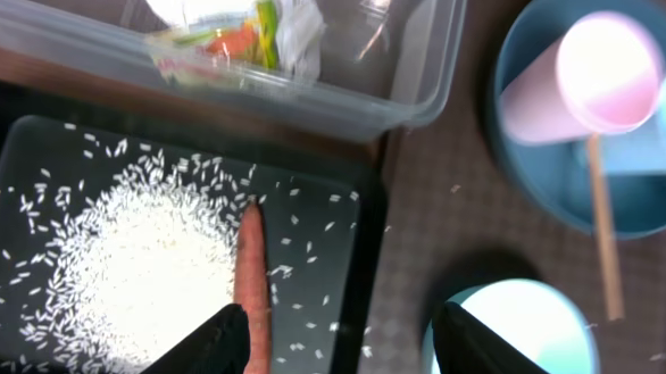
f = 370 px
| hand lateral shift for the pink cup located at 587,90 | right 18.0 cm |
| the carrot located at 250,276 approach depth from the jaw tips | 12.4 cm |
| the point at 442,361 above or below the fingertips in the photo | below |
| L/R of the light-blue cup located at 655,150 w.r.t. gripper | right |
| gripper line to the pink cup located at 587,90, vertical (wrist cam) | up 2.2 cm |
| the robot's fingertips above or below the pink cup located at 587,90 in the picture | below |
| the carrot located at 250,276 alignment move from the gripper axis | left 5.7 cm and down 8.7 cm |
